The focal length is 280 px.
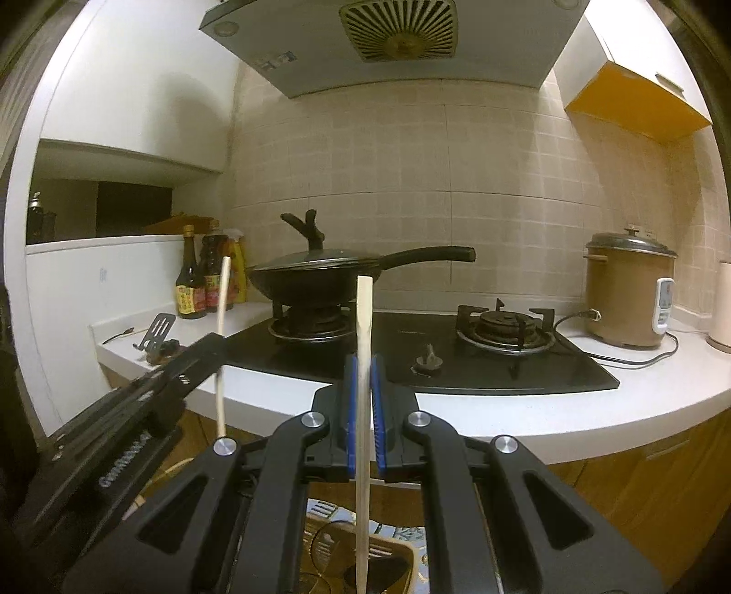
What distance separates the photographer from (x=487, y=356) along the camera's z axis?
44.4 cm

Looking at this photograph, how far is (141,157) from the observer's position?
55.6 cm

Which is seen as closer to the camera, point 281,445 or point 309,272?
point 281,445

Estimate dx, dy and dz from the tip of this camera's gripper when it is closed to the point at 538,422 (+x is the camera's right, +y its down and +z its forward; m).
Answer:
(0.197, 0.106, 0.122)

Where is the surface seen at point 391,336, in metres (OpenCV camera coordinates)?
(0.056, 0.080, 0.563)

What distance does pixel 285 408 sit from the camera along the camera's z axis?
1.018ft

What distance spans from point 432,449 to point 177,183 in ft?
4.247

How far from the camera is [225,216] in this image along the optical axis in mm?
951

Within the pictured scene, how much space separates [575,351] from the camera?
41.5 centimetres

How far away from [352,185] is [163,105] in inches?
27.23

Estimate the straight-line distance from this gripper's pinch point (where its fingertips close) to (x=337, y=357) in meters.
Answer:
0.341

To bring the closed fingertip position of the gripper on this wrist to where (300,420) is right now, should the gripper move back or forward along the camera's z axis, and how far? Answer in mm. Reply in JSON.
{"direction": "back", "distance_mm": 52}

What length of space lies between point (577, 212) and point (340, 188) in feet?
2.514

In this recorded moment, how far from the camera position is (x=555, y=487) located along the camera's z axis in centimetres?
4.5

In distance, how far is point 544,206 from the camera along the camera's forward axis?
2.271 ft

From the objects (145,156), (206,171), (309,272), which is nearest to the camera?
(309,272)

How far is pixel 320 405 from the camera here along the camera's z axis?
0.292 feet

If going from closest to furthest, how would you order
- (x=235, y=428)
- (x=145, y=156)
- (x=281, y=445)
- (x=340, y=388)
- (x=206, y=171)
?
(x=281, y=445) < (x=340, y=388) < (x=235, y=428) < (x=145, y=156) < (x=206, y=171)

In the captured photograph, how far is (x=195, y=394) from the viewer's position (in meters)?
0.342

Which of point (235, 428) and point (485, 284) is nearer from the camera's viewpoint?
point (235, 428)

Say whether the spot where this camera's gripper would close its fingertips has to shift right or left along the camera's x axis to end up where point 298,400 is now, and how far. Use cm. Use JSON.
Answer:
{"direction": "left", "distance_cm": 8.4}

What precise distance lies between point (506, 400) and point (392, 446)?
0.308 m

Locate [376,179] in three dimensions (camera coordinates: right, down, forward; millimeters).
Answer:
(38, -359, 807)

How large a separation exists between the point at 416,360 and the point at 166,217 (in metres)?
1.201

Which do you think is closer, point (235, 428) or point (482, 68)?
point (235, 428)

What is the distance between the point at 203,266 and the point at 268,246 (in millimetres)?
248

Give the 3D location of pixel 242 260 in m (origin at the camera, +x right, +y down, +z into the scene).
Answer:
(-0.433, -0.131, 0.934)
